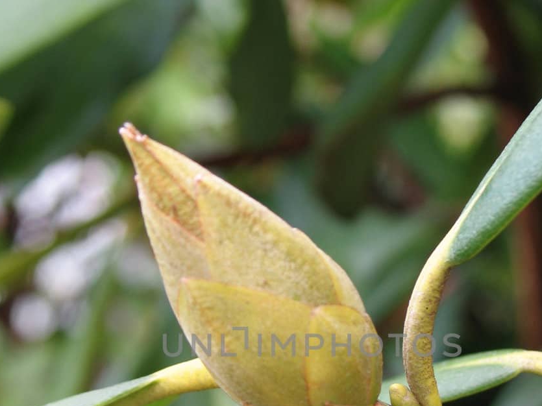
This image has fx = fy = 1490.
What's the z-distance of the brown stem in background at (x=508, y=128) from the camera?
Around 27.6 cm.
What depth would a depth sensor at the camera report for pixel (x=258, y=233)?
Around 15.2 cm.
Give me the depth of the thin brown twig at (x=309, y=131).
Around 28.9 cm.
Please tell me the depth of pixel (x=308, y=312) as seen from the camera.
Around 15.2 cm.
What's the distance to pixel (x=217, y=311) from the camera position?
Around 15.1 cm.
What depth would a depth sensor at the camera report for pixel (x=342, y=318)?
Around 15.3 cm.
